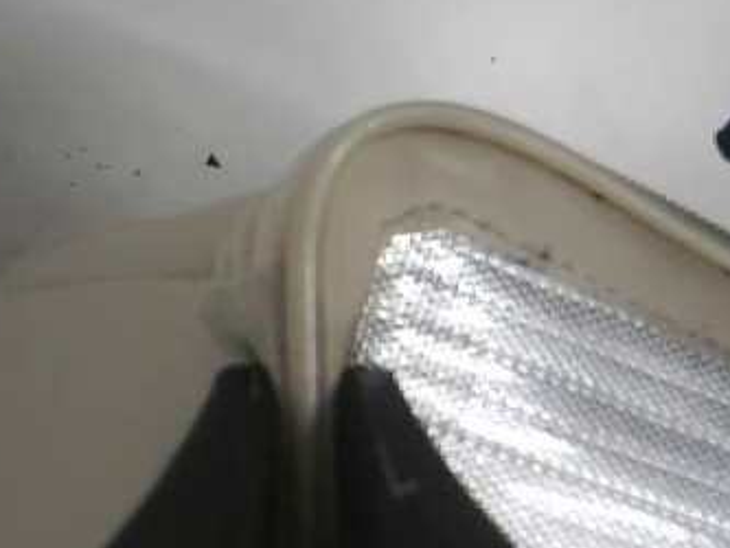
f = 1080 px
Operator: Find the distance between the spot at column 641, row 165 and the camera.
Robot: Depth: 32.8cm.
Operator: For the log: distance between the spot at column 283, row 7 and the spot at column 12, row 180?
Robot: 8.4cm or so.
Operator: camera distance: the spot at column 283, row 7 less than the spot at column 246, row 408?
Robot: Nope.
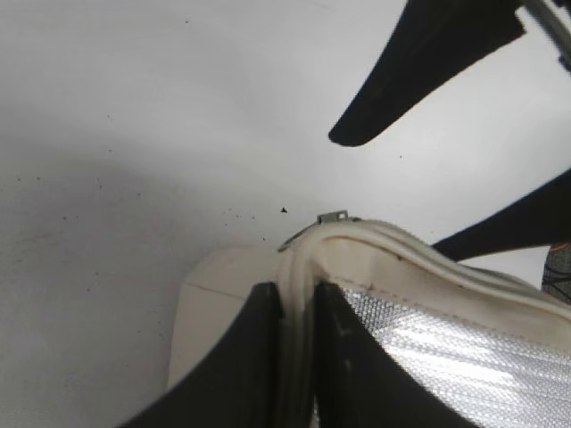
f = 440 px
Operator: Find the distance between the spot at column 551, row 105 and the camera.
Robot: Depth: 34.2cm.
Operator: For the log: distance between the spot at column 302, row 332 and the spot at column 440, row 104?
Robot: 24.9cm or so.
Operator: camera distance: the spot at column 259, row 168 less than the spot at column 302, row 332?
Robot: Nope.
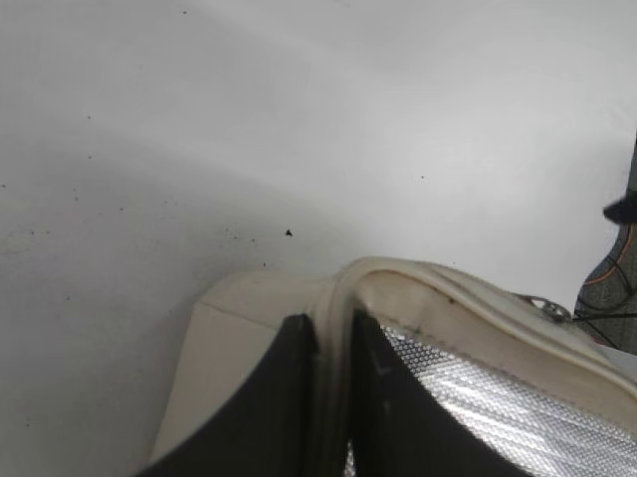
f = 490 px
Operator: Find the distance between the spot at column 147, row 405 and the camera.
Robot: Depth: 22.9cm.
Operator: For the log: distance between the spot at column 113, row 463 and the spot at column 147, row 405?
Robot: 2.7cm or so.
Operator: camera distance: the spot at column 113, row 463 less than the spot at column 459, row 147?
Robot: Yep.
